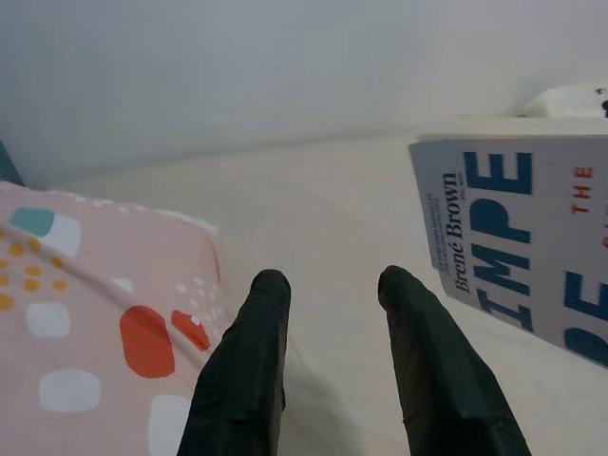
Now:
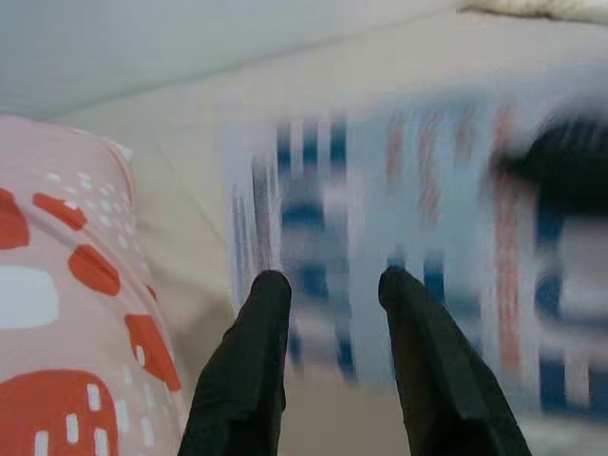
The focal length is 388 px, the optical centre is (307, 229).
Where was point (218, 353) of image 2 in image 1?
on the gripper
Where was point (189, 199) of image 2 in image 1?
hidden
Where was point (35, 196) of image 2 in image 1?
[173, 314]
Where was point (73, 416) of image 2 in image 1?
out of view
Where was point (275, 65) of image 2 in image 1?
[345, 152]
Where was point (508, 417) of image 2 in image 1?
on the gripper
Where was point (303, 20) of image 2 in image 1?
[377, 116]
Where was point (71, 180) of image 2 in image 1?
[191, 289]
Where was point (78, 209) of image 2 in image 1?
[200, 324]
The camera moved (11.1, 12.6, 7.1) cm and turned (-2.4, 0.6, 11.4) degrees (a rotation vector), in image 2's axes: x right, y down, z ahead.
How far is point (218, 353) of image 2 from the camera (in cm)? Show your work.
In image 1: it moves with the camera, so can't triangulate
Depth by eye ≈ 7.2 cm
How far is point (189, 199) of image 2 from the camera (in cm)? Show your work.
In image 1: hidden, so can't triangulate
Depth by eye ≈ 52.0 cm
